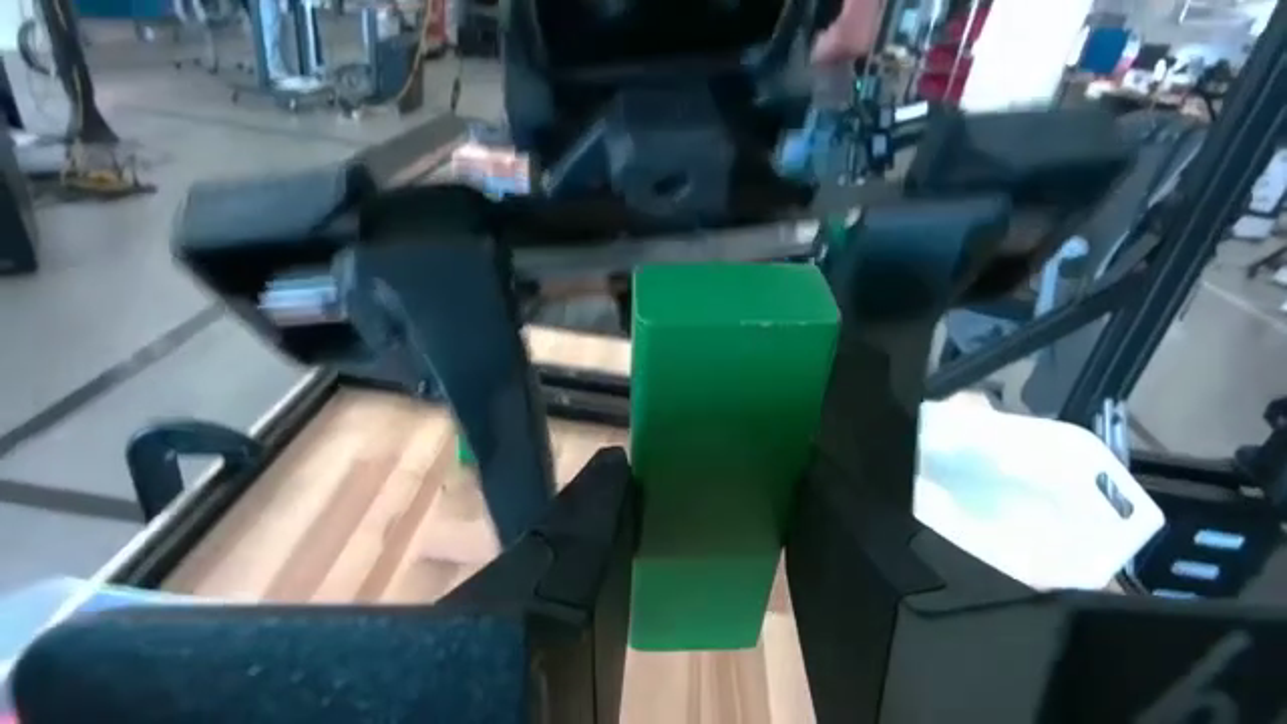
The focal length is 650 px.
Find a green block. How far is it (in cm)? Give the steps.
Position in the image: (728, 453)
Endpoints: (632, 457), (809, 457)
Size in pixels = 809 - 632 = 177 px
Real size: about 2.5 cm
Depth = focal length * real size / size in pixels = 650 * 2.5 / 177 = 9.2 cm
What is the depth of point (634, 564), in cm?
10.6
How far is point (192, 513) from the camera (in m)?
0.468
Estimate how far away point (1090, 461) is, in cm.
58.2
